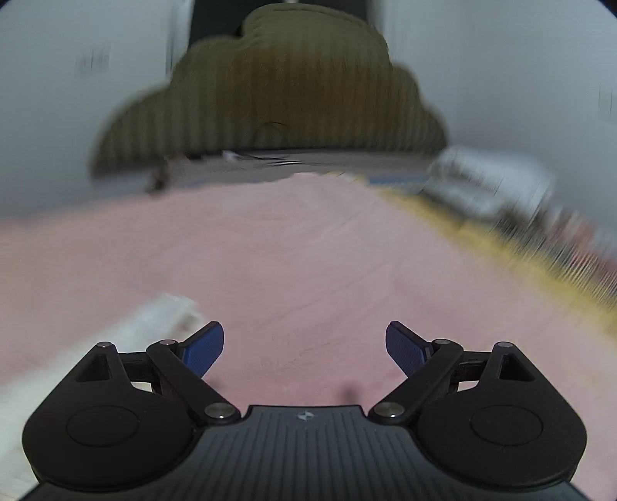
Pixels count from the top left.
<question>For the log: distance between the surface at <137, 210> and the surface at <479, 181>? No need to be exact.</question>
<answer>0.75 m.</answer>
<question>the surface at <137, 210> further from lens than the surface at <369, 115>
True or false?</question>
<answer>False.</answer>
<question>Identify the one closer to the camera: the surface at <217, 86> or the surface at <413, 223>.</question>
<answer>The surface at <413, 223>.</answer>
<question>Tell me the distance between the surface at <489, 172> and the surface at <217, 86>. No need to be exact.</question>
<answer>1.07 m.</answer>
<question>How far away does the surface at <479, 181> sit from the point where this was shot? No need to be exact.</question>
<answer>0.60 m.</answer>
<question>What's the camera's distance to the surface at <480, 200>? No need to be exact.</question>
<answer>0.57 m.</answer>
